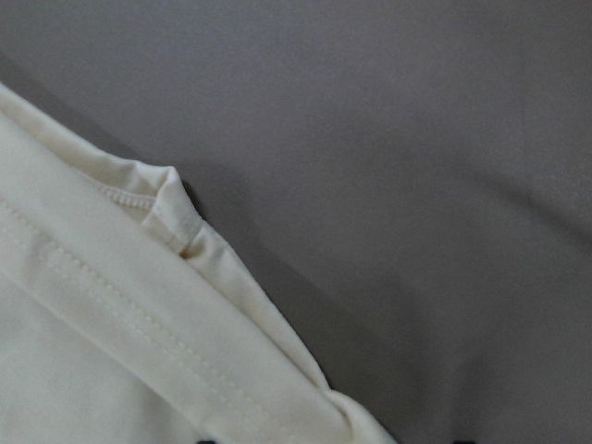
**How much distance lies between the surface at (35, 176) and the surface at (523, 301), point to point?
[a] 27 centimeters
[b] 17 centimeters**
b

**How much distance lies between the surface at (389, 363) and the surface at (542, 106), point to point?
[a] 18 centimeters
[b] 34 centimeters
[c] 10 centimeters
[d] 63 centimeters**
c

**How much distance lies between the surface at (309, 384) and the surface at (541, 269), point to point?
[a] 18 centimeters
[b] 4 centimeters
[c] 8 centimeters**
c

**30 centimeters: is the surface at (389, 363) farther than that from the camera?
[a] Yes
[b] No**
b

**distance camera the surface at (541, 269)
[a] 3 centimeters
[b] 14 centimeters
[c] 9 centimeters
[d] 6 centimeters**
b

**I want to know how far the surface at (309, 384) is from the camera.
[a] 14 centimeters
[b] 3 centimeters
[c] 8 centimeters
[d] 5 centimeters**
a

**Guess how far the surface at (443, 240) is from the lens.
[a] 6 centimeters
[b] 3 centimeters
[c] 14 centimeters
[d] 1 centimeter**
c

